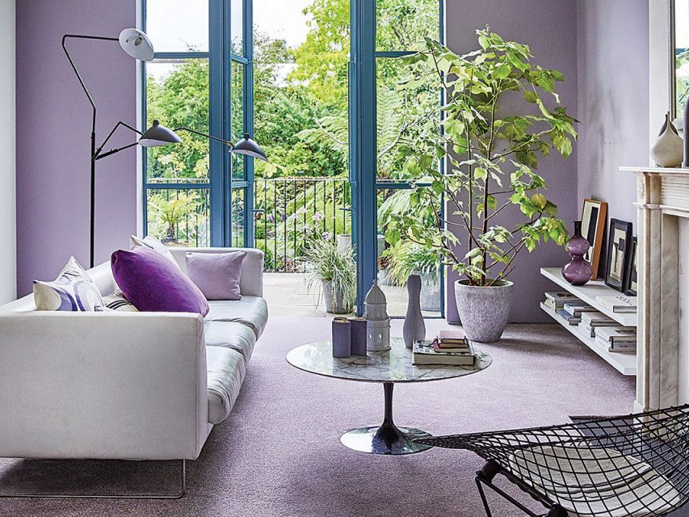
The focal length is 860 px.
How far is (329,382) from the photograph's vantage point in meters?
4.62

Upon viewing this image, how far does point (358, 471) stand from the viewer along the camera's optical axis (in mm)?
3263

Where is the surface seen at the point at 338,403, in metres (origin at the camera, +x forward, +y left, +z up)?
(4.20, 0.03, -0.71)

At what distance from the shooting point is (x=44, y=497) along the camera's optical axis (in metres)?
2.98

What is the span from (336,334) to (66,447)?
3.61ft

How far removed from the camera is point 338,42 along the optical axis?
860 cm

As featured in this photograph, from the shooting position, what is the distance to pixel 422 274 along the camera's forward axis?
20.8 ft

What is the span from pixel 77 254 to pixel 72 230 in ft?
0.58

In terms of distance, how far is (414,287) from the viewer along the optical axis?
12.2 feet

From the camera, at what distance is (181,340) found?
2.95 meters

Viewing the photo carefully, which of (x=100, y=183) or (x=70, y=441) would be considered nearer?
(x=70, y=441)

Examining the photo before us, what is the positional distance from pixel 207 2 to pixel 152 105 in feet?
2.75

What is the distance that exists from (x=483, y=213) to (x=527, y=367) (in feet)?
4.48

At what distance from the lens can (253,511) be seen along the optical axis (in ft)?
9.40

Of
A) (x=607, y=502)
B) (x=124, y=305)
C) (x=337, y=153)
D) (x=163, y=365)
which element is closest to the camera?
(x=607, y=502)

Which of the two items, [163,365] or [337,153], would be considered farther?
[337,153]

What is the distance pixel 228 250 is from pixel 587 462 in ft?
11.0

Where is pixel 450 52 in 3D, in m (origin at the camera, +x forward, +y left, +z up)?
(5.44, -0.67, 1.31)

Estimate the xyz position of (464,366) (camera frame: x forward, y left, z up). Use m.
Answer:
(3.33, -0.47, -0.42)

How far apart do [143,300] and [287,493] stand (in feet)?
3.79

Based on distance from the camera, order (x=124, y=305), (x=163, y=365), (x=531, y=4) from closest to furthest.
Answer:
(x=163, y=365)
(x=124, y=305)
(x=531, y=4)

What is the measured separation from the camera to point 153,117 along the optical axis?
6.23 m

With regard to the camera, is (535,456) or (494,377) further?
(494,377)
